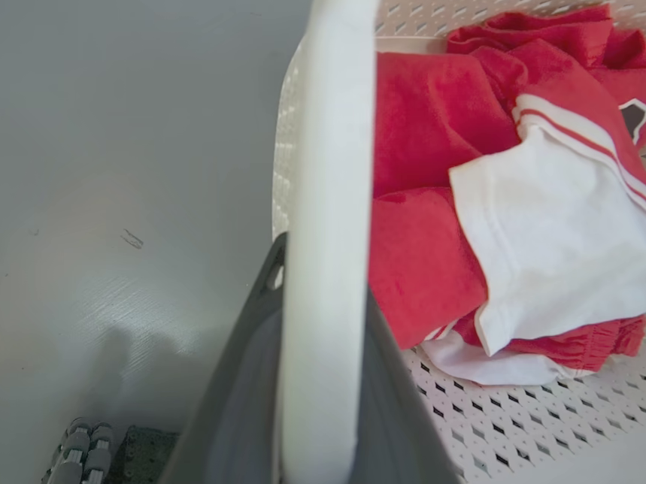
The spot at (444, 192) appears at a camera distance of 0.16 m.
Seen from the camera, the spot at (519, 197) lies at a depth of 0.16 m.
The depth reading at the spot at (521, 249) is 0.17 m.
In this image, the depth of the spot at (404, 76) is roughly 0.16 m.
